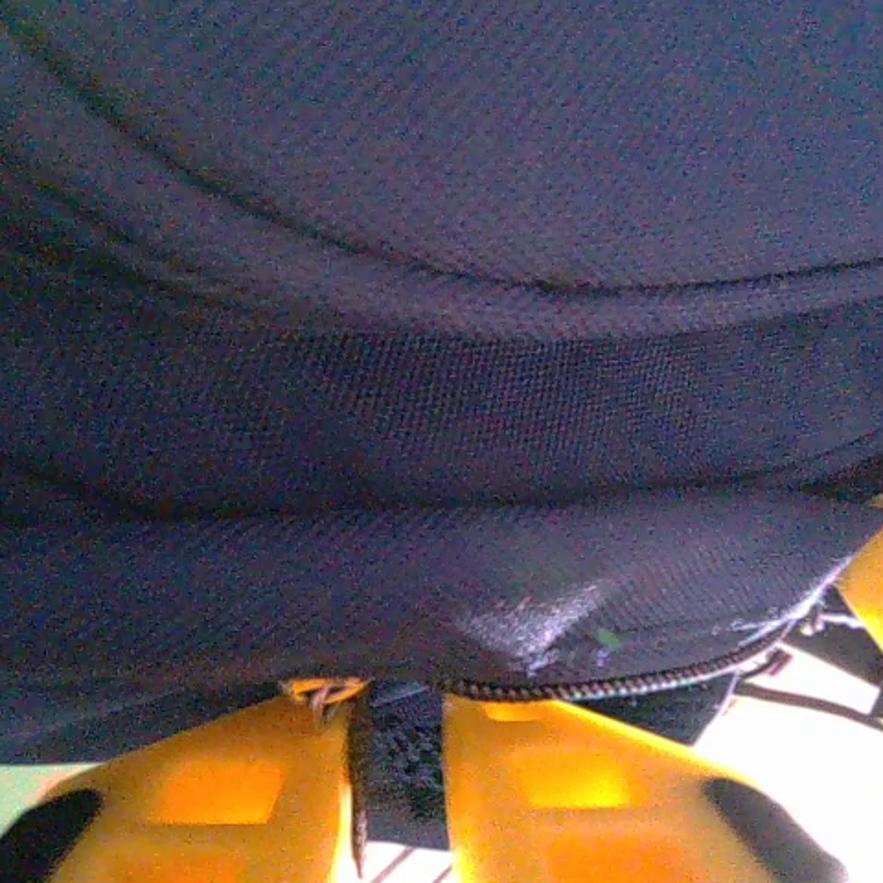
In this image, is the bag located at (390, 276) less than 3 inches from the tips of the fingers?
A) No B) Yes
B
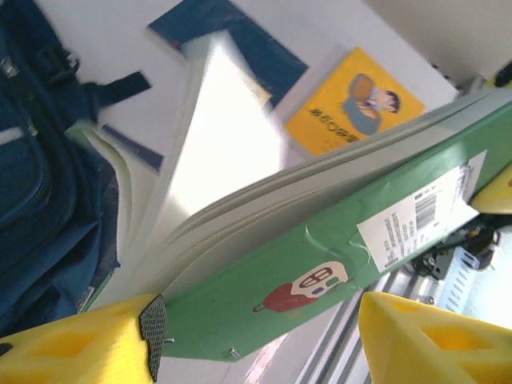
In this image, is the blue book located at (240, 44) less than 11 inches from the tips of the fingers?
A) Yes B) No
B
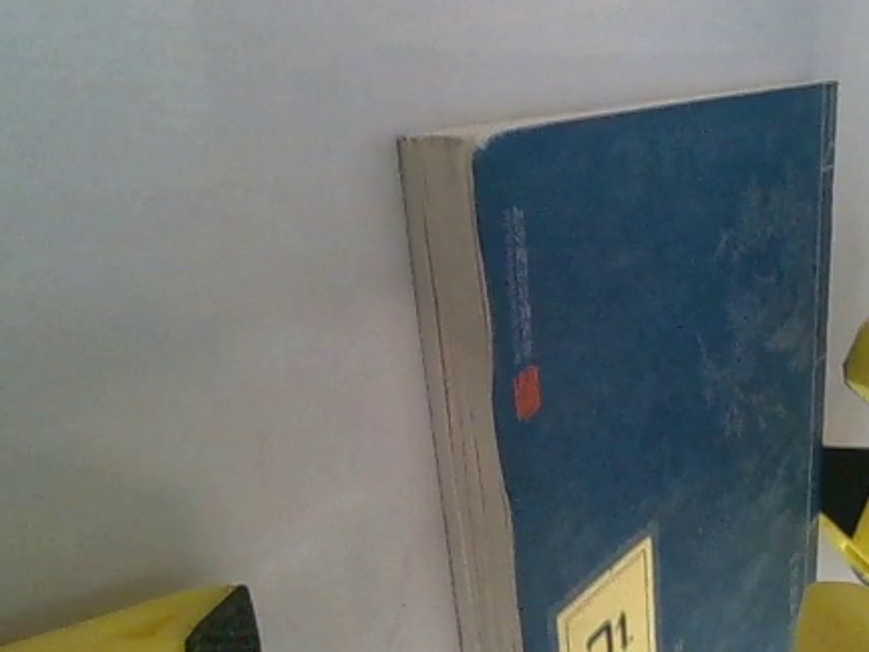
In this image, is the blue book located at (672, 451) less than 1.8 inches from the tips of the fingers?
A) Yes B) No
B
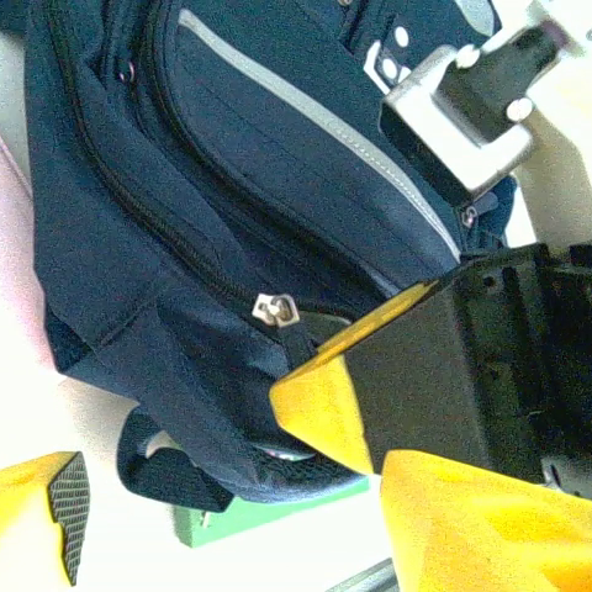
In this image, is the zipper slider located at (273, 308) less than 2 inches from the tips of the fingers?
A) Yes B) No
B
